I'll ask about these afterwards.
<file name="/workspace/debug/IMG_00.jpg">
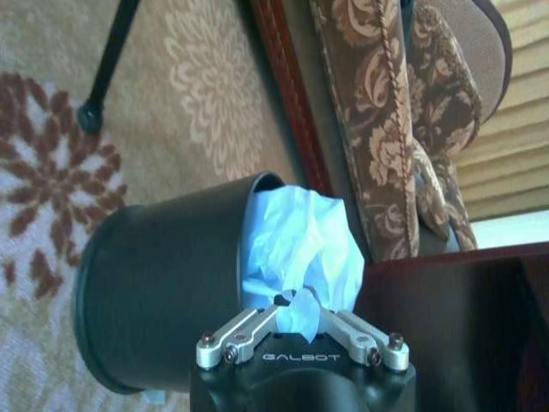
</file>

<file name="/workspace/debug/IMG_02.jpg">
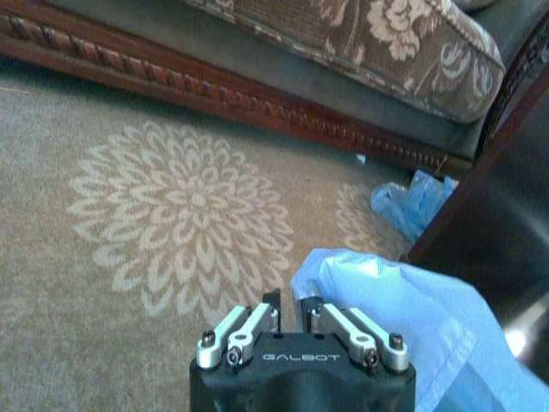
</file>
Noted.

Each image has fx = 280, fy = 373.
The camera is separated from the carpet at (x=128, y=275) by 0.42 meters.
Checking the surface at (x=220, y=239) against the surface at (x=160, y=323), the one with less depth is the surface at (x=160, y=323).
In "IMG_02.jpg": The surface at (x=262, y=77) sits 0.66 meters from the camera.
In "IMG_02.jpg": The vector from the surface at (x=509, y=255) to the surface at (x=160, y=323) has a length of 0.61 meters.
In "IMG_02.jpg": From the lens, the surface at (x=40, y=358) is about 0.32 meters away.
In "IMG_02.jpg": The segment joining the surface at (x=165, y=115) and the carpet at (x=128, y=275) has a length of 0.37 meters.
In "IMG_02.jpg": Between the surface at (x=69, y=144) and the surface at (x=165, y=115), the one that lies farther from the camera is the surface at (x=165, y=115).
